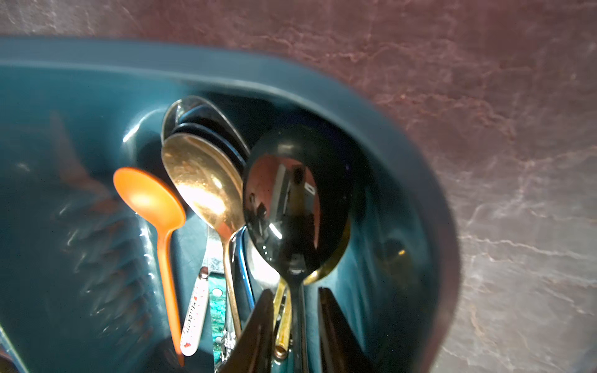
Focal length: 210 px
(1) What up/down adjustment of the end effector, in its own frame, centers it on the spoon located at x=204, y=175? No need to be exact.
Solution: up: 0.05 metres
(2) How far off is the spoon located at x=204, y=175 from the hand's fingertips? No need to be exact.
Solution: approx. 0.07 metres
